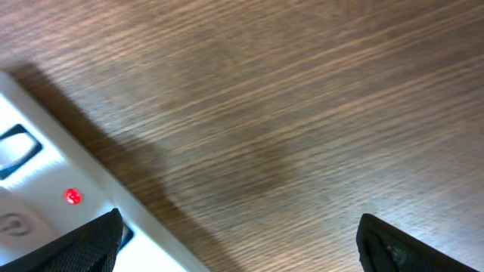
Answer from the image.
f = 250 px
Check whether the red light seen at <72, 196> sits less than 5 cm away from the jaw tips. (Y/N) N
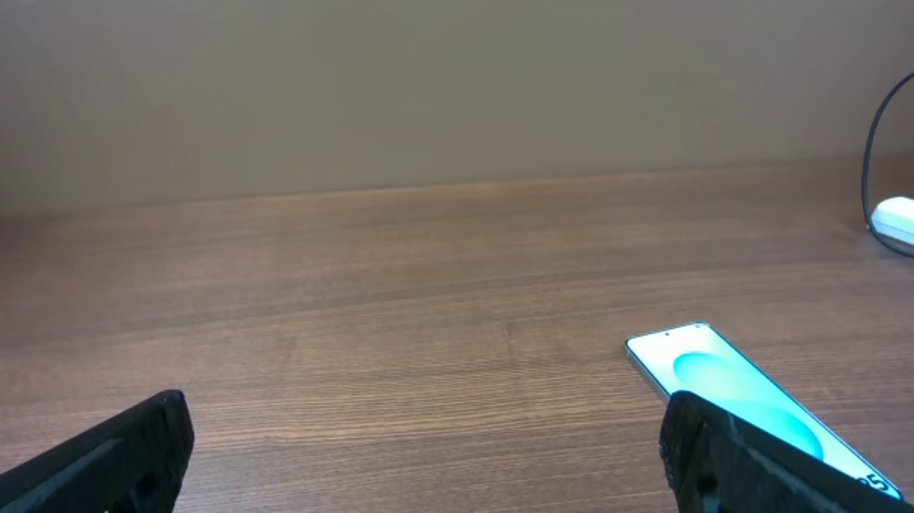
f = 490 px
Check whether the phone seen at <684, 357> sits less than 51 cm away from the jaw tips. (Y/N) Y
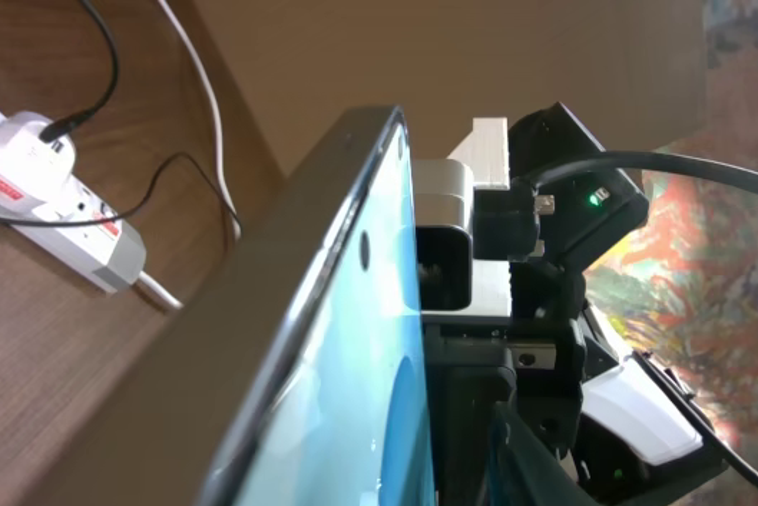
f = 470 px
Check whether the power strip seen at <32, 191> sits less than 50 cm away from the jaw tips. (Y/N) Y
